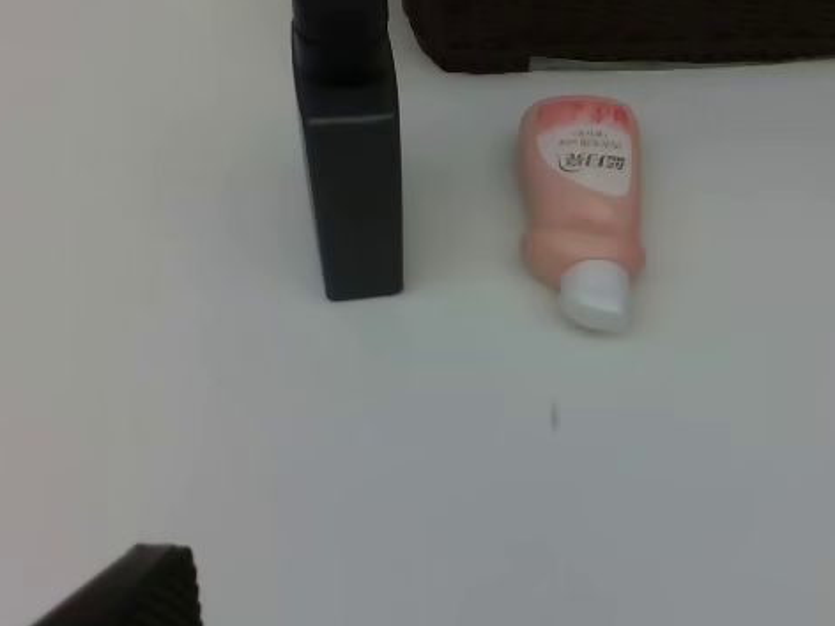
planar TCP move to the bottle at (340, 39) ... 6.0 cm to the left, then 1.9 cm up.
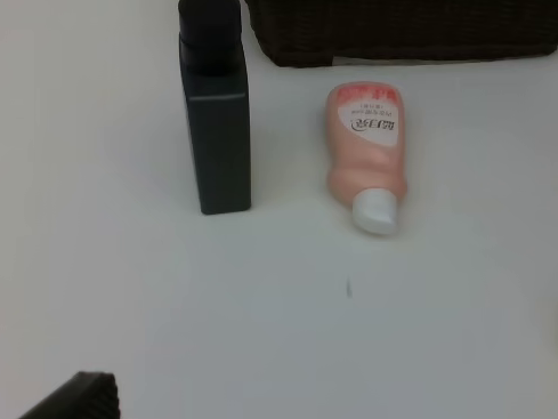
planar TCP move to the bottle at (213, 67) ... 5.9 cm to the left, then 0.7 cm up.
